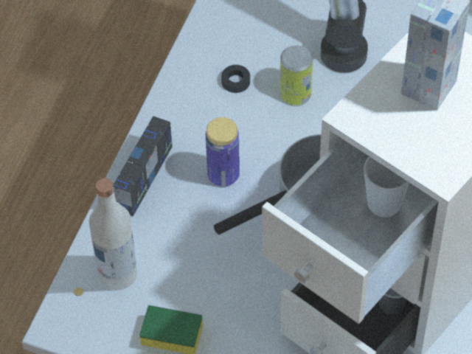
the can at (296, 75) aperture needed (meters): 0.06
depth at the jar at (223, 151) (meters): 3.01
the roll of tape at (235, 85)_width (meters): 0.06
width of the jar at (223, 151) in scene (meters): 0.06
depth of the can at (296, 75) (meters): 3.14
